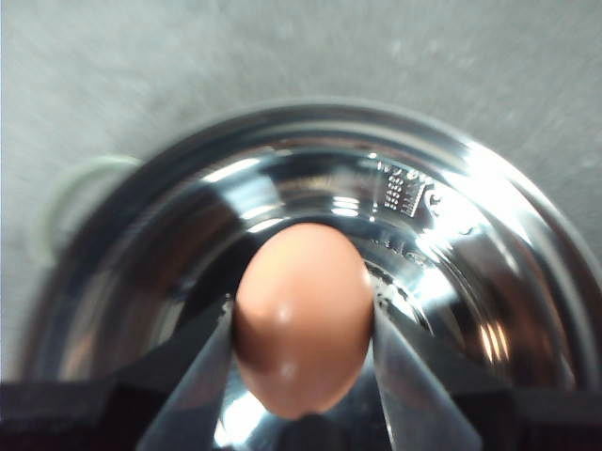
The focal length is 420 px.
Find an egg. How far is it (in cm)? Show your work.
Location: (303, 318)
Edge pixels: (302, 224), (302, 415)
Span in pixels = 415 - 224 = 191 px
Real span ~ 5.4 cm
Distance from the camera = focal length * real span / span in pixels = 420 * 5.4 / 191 = 11.9 cm
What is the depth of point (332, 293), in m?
0.114
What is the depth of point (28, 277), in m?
0.331
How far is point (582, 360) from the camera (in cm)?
15.7
